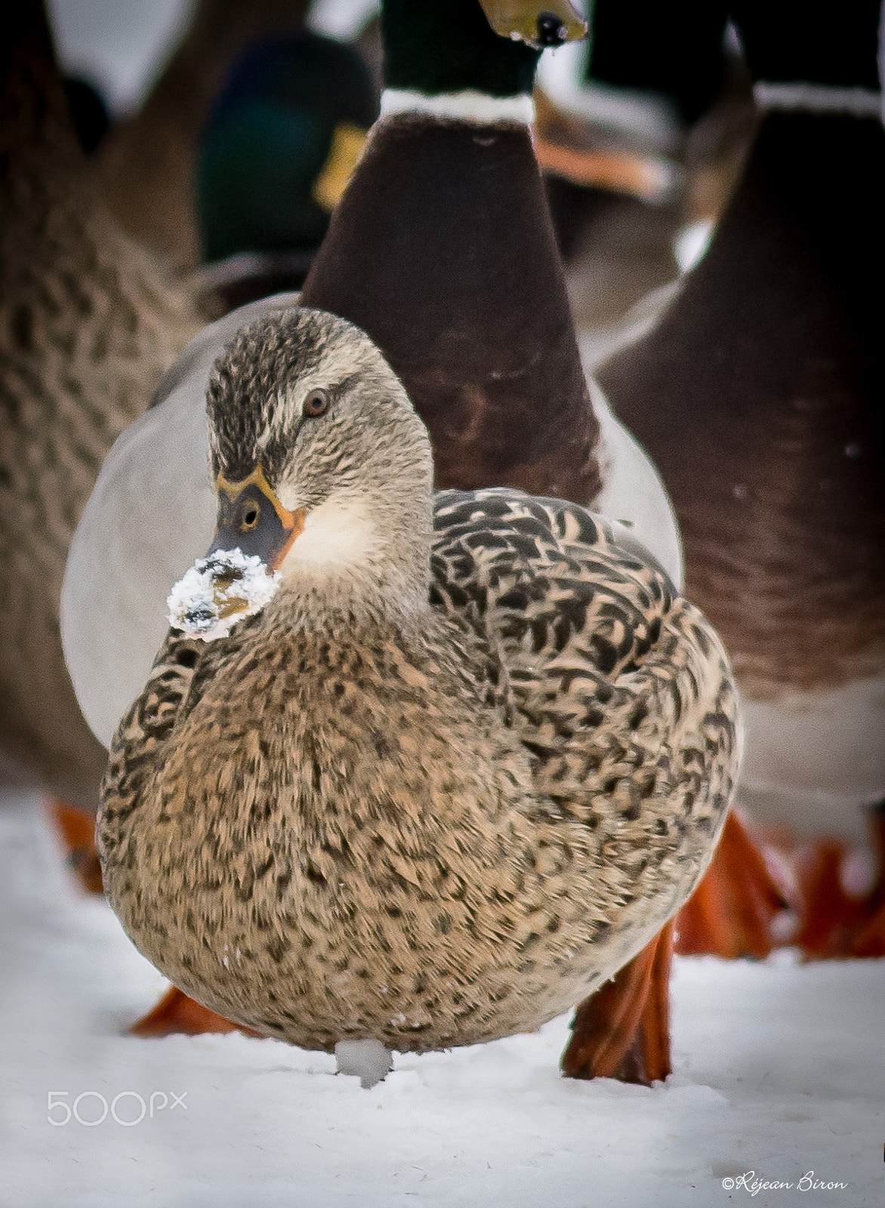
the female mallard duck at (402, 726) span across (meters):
0.177
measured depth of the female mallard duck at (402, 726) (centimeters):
68.8
